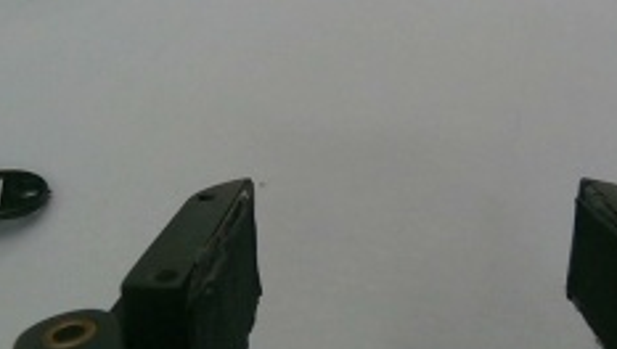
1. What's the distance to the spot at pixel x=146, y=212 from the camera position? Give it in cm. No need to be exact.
about 17 cm
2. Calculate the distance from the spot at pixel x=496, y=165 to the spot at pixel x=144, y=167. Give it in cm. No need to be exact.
about 11 cm
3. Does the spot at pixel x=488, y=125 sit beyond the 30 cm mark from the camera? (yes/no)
no
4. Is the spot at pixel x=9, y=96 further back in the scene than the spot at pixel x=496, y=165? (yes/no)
yes
